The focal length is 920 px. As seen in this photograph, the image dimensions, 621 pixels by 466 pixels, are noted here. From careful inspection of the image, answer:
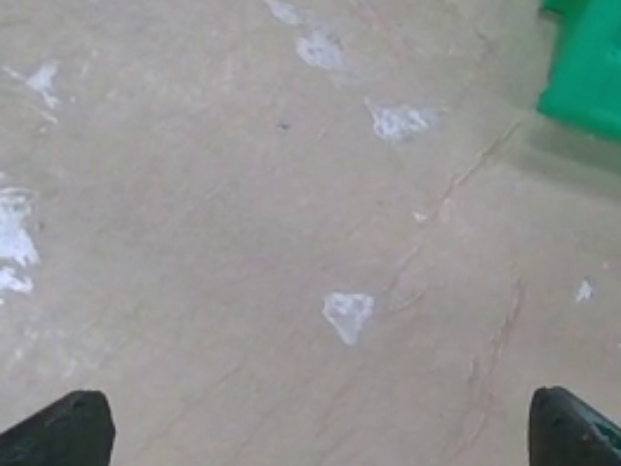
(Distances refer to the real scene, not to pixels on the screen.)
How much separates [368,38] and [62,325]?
141 mm

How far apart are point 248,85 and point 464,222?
0.087 m

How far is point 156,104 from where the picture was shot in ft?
0.995

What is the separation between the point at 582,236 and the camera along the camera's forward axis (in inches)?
12.54

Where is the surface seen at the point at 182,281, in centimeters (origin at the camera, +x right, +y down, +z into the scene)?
(-4.0, 1.5, 29.1)

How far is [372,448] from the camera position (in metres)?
0.289

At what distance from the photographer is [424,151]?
31.6 cm

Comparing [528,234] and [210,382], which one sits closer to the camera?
[210,382]

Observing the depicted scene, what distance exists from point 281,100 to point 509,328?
0.109 m

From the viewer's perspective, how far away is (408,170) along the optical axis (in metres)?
0.313

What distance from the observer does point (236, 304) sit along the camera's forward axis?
0.292 metres

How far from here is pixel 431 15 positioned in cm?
32.9

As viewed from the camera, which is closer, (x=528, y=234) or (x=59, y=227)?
(x=59, y=227)

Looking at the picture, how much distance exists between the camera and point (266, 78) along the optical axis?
312 mm

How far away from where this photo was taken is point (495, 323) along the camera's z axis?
30.6 cm

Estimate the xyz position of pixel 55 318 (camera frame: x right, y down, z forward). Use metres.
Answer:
(-0.077, 0.026, 0.282)

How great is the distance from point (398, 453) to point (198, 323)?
0.248ft

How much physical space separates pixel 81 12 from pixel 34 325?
0.104m

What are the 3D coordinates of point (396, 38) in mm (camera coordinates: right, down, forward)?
(31, -68, 324)

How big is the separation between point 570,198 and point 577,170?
1.1cm

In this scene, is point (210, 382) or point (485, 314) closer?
point (210, 382)
